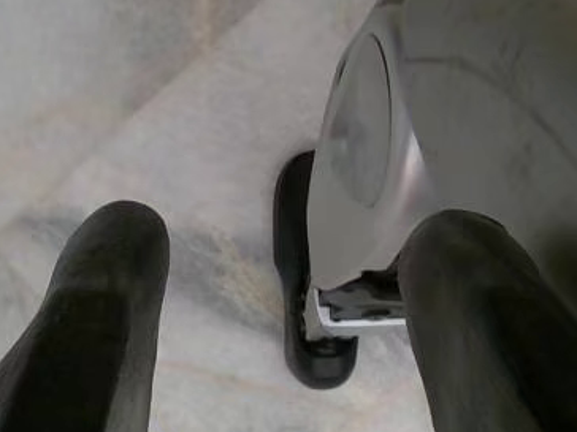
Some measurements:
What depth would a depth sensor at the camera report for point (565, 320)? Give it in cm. Approx. 7.3 centimeters
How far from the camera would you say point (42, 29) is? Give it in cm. Approx. 53.8 centimeters
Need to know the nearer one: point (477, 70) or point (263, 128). Point (477, 70)
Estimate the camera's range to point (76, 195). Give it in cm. Approx. 54.7 centimeters
